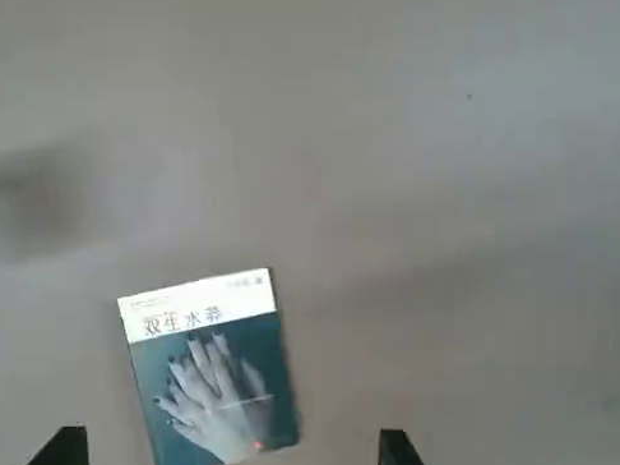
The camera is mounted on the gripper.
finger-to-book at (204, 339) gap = 390 mm
